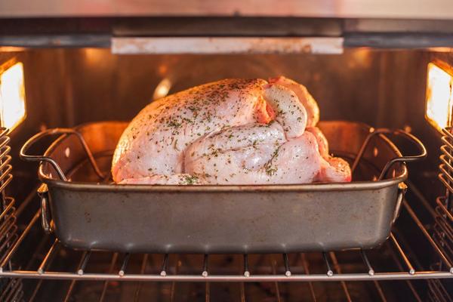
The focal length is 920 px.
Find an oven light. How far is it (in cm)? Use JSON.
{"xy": [439, 95], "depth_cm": 109.9}
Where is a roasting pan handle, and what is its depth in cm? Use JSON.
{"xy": [51, 160], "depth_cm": 103.1}
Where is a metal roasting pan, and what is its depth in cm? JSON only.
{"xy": [220, 205], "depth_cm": 98.1}
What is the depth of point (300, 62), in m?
1.313
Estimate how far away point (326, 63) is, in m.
1.313
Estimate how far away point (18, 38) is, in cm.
92.3
